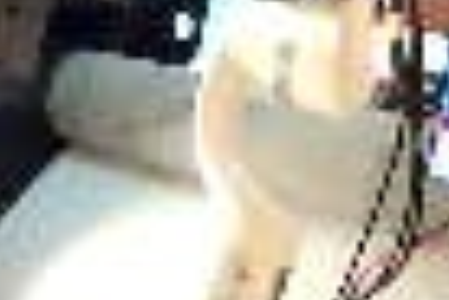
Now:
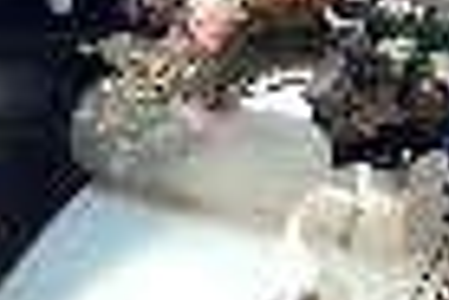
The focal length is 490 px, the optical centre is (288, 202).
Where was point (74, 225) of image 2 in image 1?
[48, 191]
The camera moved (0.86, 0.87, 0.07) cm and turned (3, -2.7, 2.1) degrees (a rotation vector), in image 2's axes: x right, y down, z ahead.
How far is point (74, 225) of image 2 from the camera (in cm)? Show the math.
Same point in image 1: (48, 191)
Lens distortion: too large to triangulate
Depth ~ 336.6 cm
